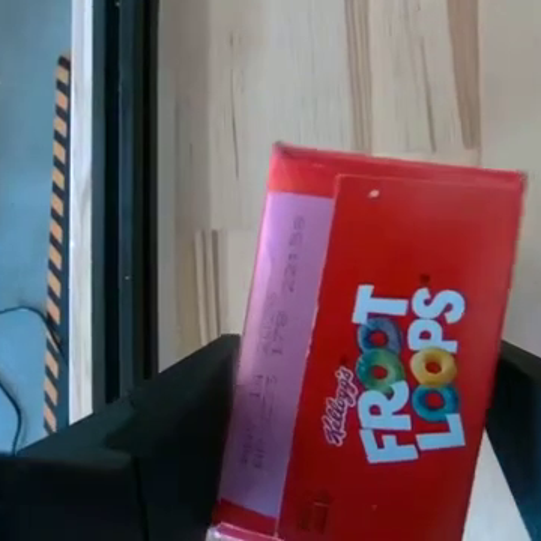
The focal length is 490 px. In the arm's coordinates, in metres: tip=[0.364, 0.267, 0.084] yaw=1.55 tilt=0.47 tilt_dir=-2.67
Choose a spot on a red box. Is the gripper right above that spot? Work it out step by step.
Red box: pixel (388, 241)
Going straight down, the gripper lands at: (365, 359)
Offset right in the picture ≈ 0.009 m
Offset up in the picture ≈ 0.022 m
Picture right, in the arm's axes = (cos(yaw), sin(yaw)) = (cos(1.55), sin(1.55)) = (0.021, 1.000)
Picture up, in the arm's axes = (-sin(yaw), cos(yaw)) = (-1.000, 0.021)
Move = offset right × picture right + offset up × picture up = 0.009 × (0.021, 1.000) + 0.022 × (-1.000, 0.021) = (-0.022, 0.009) m
Target = tip + move = (0.364, 0.267) + (-0.022, 0.009) = (0.342, 0.276) m
Length of the move = √((-0.022)² + 0.009²) = 0.024 m
Lined up (within 0.02 m)? 0.024 ≥ 0.02, so no
